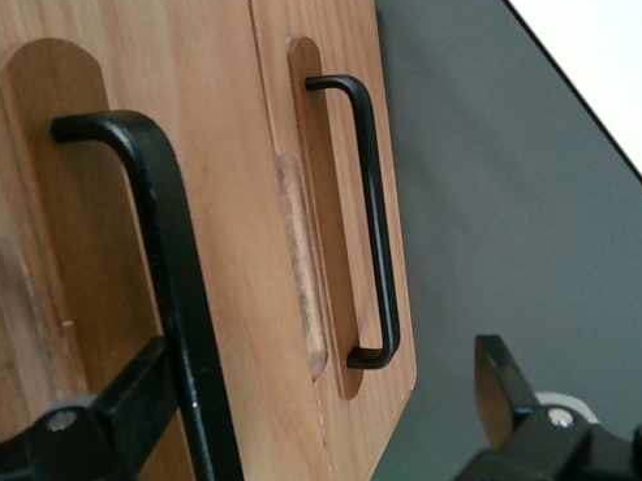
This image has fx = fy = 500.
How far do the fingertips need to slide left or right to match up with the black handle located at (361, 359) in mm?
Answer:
Right 13 millimetres
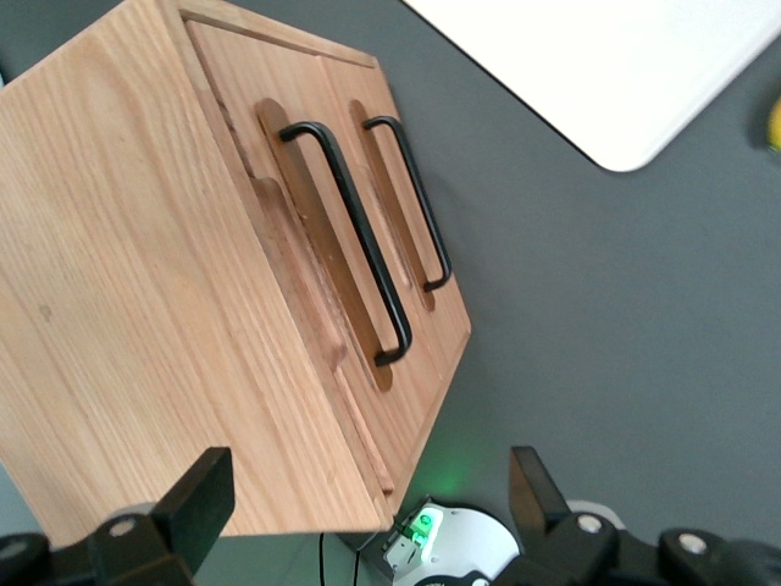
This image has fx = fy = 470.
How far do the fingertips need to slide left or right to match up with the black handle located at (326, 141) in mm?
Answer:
Left 33 millimetres
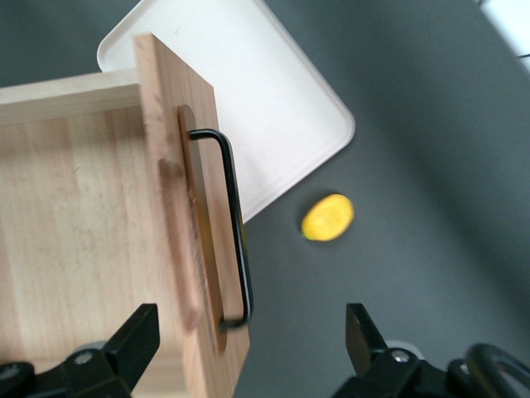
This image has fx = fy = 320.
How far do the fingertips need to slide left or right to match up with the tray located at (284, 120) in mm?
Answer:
Right 32 millimetres
